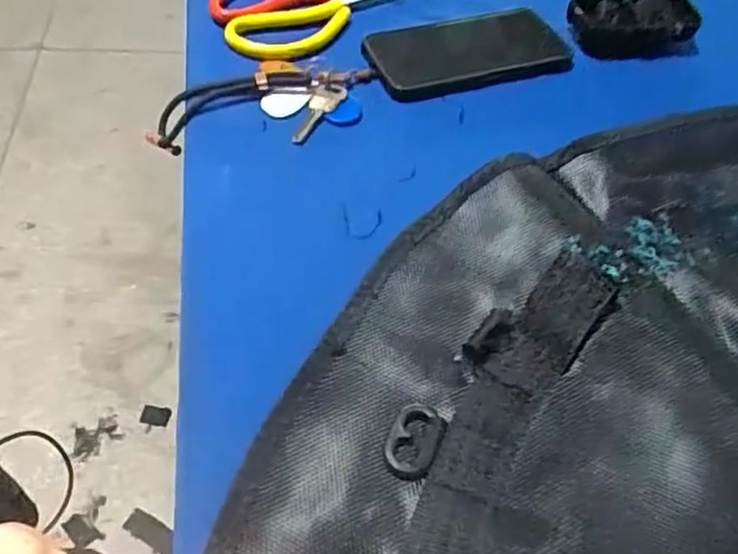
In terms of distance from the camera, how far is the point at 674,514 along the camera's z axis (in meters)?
0.322

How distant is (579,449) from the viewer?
1.109ft

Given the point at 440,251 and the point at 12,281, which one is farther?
the point at 12,281

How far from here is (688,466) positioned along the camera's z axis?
0.337m

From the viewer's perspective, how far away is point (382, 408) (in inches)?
13.37

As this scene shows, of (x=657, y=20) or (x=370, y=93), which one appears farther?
(x=657, y=20)

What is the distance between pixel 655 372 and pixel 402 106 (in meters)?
0.265

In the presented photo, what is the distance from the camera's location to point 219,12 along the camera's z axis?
0.535 meters

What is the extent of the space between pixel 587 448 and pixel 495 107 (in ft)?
0.953

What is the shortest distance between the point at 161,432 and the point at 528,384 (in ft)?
2.887

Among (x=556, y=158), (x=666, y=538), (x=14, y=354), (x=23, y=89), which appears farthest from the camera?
(x=23, y=89)

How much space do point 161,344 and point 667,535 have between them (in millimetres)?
996

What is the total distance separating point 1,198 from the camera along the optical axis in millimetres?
1412

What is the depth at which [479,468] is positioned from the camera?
327mm

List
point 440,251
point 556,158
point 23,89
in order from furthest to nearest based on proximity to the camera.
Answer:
point 23,89 > point 556,158 > point 440,251

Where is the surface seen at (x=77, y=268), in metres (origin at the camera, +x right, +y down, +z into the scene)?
(-0.596, -0.018, 1.262)

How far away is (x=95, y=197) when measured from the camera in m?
1.371

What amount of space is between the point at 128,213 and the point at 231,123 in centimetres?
96.2

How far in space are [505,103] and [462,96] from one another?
0.119 feet

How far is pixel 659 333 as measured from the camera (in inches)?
14.67

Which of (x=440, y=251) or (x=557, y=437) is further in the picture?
(x=440, y=251)

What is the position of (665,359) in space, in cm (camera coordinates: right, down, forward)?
(16.8, 4.7, 36.7)

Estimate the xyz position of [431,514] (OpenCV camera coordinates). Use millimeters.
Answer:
(31, 117, 309)
